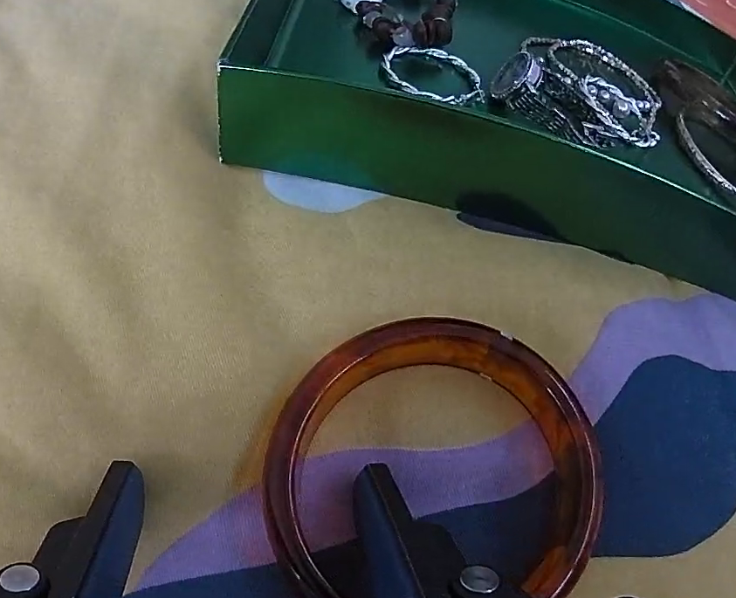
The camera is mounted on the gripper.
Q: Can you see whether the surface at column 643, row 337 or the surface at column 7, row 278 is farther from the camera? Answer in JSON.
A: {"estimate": "surface at column 643, row 337"}
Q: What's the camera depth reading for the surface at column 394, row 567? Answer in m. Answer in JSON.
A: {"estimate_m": 0.081}
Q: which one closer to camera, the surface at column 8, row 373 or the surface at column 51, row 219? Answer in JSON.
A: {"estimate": "surface at column 8, row 373"}
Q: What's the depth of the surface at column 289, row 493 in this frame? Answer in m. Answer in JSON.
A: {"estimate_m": 0.100}
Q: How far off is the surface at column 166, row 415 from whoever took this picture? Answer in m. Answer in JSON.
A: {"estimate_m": 0.108}
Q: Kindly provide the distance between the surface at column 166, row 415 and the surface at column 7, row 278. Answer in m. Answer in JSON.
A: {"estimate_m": 0.059}
